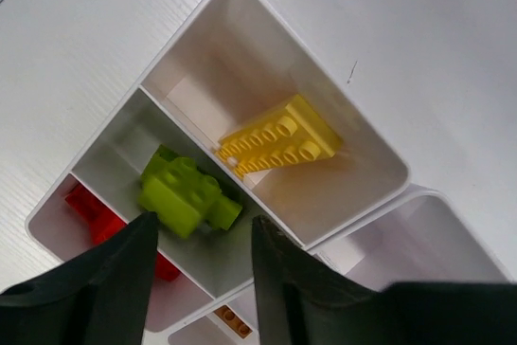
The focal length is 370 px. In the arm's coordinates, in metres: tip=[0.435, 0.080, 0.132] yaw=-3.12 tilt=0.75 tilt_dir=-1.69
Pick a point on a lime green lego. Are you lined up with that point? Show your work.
Lime green lego: pixel (187, 197)
Going straight down, the gripper lands at: (194, 199)
Offset right in the image ≈ -0.004 m
Offset up in the image ≈ 0.001 m
Image right, in the arm's axes = (cos(yaw), sin(yaw)) = (cos(-3.12), sin(-3.12)) = (-1.000, -0.022)
Image up, in the arm's axes = (-sin(yaw), cos(yaw)) = (0.022, -1.000)
Move = offset right * image right + offset up * image up = -0.004 * (-1.000, -0.022) + 0.001 * (0.022, -1.000) = (0.004, -0.001) m
Goal = tip + move = (0.435, 0.080) + (0.004, -0.001) = (0.439, 0.079) m
Distance to move = sqrt(0.004^2 + (-0.001)^2) = 0.004 m
Lined up (within 0.02 m)? 0.004 < 0.02, so yes
